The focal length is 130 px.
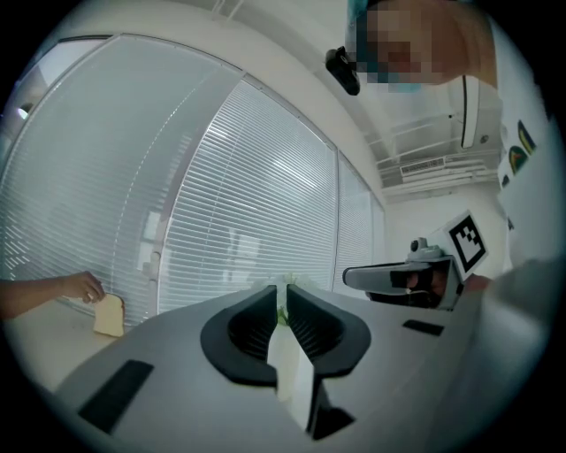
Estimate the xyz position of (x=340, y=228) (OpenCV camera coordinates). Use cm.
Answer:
(49.4, 4.7, 109.6)

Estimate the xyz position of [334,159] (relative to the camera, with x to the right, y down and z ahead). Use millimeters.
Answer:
(502, -627, 1190)

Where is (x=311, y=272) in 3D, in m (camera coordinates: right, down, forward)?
(0.181, 0.321, 0.818)

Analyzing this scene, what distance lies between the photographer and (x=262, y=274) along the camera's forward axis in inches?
24.05

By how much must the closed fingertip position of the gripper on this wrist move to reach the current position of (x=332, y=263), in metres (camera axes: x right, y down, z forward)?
(0.366, 0.256, 0.862)

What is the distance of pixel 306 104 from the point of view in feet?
3.25

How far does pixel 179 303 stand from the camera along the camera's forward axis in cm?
37.6

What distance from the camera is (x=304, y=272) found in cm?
78.1

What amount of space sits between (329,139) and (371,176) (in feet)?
4.56

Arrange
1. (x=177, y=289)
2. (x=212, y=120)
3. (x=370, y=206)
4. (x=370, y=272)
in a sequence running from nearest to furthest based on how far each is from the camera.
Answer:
(x=370, y=272), (x=177, y=289), (x=212, y=120), (x=370, y=206)

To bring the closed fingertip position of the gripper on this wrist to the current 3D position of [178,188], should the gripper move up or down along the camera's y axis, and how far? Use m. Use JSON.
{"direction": "up", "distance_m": 0.187}

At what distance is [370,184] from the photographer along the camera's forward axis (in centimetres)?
187.7

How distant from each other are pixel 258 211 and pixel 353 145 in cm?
179.3

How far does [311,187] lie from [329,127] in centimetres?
85.9

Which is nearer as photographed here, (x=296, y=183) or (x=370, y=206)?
(x=296, y=183)

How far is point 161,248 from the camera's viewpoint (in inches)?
14.45

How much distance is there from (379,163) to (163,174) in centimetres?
349.4

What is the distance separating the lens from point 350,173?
4.563 ft

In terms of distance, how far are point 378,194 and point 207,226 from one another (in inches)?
112.25

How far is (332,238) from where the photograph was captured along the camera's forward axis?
1006 millimetres

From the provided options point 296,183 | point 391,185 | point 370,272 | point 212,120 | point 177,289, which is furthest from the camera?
point 391,185

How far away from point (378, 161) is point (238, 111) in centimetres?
308.4

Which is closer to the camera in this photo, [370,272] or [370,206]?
[370,272]

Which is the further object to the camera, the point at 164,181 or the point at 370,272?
the point at 164,181

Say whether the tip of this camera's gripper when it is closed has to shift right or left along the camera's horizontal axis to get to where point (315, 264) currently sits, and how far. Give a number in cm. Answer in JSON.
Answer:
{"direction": "right", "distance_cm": 20.2}

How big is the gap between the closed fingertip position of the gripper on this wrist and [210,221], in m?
0.49

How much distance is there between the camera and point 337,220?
3.508ft
